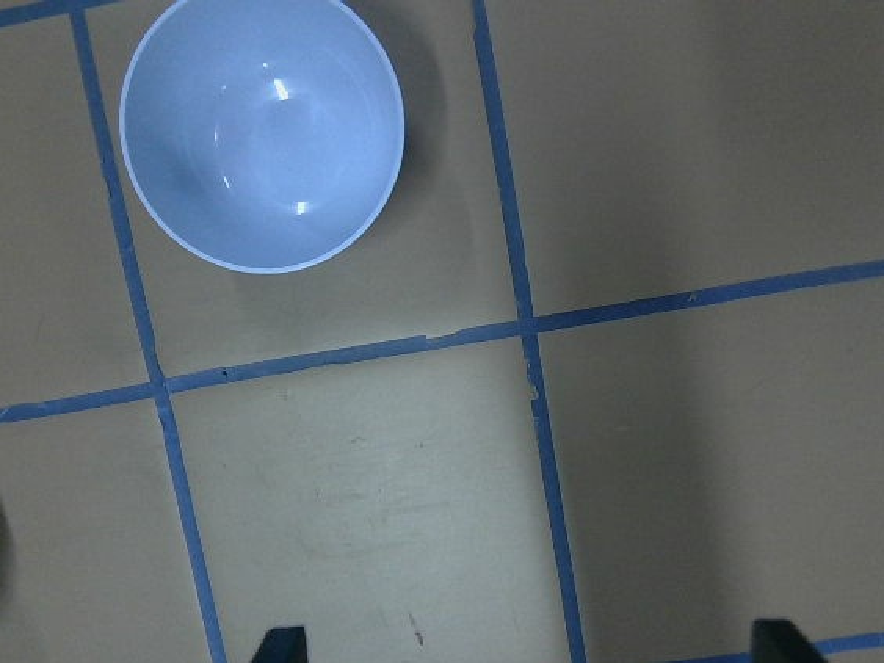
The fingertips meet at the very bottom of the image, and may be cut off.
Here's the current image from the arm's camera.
Question: Hey, is the blue bowl at [264, 110] within 7 in of your fingertips right now? True or false?
Answer: False.

